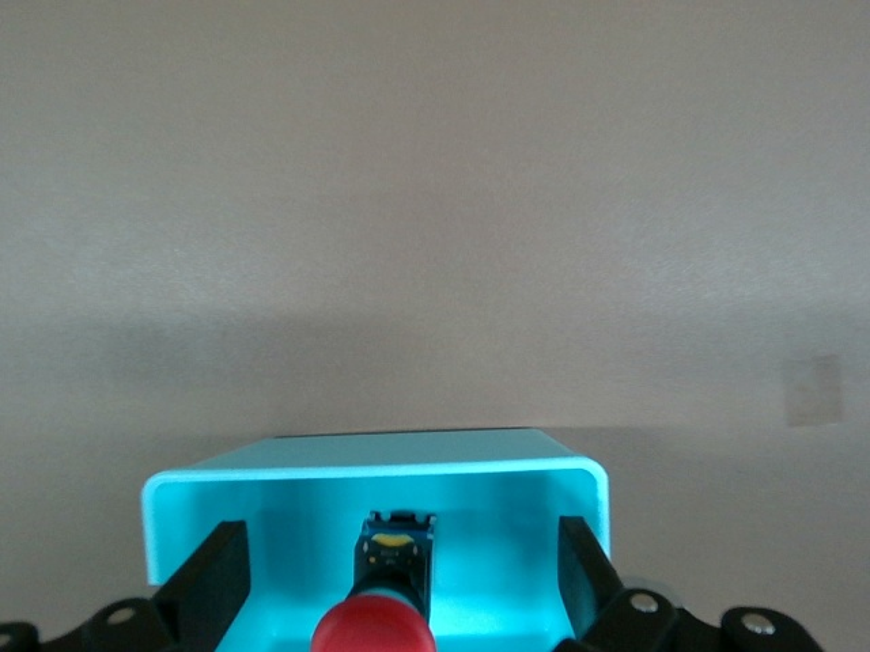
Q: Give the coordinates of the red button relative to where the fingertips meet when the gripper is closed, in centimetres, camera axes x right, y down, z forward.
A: (-0.8, 2.6, -1.0)
